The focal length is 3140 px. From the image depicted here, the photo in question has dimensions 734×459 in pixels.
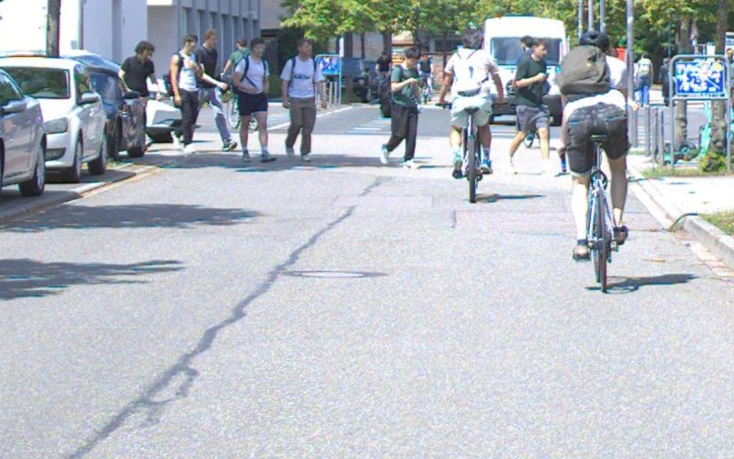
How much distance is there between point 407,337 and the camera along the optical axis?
56.3 ft

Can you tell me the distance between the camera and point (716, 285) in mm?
20973

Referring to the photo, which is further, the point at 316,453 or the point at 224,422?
the point at 224,422

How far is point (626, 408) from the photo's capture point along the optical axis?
13717 millimetres

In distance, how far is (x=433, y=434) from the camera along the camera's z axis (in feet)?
41.9

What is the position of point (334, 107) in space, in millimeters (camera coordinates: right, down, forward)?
(-473, -1745, 45679)

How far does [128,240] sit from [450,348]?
990 centimetres

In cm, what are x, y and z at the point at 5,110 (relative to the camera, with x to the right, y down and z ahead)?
(-355, -116, 3121)

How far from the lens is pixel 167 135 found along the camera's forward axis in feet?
151

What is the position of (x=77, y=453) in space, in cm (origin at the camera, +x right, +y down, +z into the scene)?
(-109, 84, 1205)

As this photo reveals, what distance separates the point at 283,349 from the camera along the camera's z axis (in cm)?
1652

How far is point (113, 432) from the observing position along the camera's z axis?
12.9 meters

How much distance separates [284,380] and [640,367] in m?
1.85

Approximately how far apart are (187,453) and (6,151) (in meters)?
18.8

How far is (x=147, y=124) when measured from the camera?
43.8 metres

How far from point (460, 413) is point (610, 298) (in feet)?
21.1

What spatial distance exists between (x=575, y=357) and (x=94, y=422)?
3587 millimetres

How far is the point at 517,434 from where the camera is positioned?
1266cm

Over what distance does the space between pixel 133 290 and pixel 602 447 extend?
8.75 m
